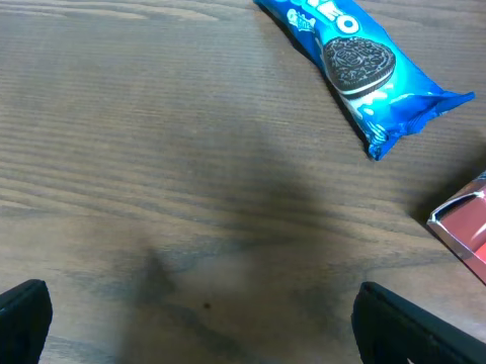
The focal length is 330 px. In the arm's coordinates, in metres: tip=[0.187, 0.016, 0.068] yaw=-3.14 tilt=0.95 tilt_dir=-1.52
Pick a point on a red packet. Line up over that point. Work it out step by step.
Red packet: pixel (474, 222)
Spot straight below the gripper: (206, 323)
Offset right in the image ~ 0.122 m
Offset up in the image ~ 0.039 m
Image right, in the arm's axes = (cos(yaw), sin(yaw)) = (cos(-3.14), sin(-3.14)) = (-1.000, -0.002)
Image up, in the arm's axes = (-sin(yaw), cos(yaw)) = (0.002, -1.000)
Move = offset right * image right + offset up * image up = 0.122 * (-1.000, -0.002) + 0.039 * (0.002, -1.000) = (-0.122, -0.039) m
Goal = tip + move = (0.187, 0.016) + (-0.122, -0.039) = (0.065, -0.023) m
Length of the move = sqrt((-0.122)**2 + (-0.039)**2) = 0.128 m
Lined up before moving (within 0.02 m)? 0.128 >= 0.02, so no
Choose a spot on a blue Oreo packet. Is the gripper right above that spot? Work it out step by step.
Blue Oreo packet: pixel (393, 99)
Spot straight below the gripper: (206, 323)
Offset right in the image ~ 0.106 m
Offset up in the image ~ 0.112 m
Image right, in the arm's axes = (cos(yaw), sin(yaw)) = (cos(-3.14), sin(-3.14)) = (-1.000, -0.002)
Image up, in the arm's axes = (-sin(yaw), cos(yaw)) = (0.002, -1.000)
Move = offset right * image right + offset up * image up = 0.106 * (-1.000, -0.002) + 0.112 * (0.002, -1.000) = (-0.106, -0.112) m
Goal = tip + move = (0.187, 0.016) + (-0.106, -0.112) = (0.081, -0.096) m
Length of the move = sqrt((-0.106)**2 + (-0.112)**2) = 0.154 m
Lined up (within 0.02 m)? 0.154 >= 0.02, so no
